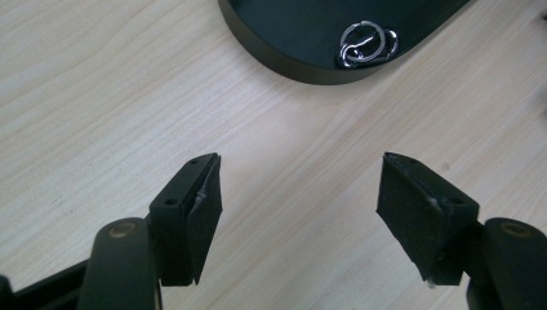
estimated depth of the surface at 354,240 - 192 mm
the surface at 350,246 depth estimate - 192 mm
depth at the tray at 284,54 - 170 mm
